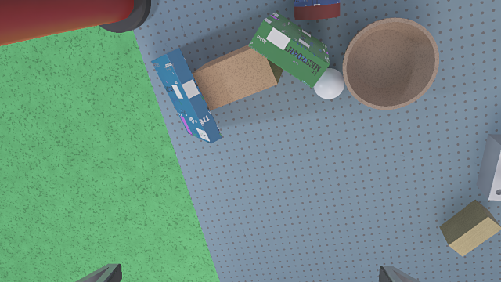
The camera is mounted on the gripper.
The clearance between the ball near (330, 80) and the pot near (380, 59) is 3 mm.
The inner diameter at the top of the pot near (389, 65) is 99 mm.
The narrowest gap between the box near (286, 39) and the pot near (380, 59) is 21 mm.
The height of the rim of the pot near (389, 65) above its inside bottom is 43 mm.
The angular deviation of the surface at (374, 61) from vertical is 90°.
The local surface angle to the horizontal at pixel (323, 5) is 17°.
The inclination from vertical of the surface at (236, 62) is 90°.
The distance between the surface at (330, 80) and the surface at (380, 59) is 74 mm.
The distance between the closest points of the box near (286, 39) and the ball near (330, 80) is 10 mm.
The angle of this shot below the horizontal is 66°.
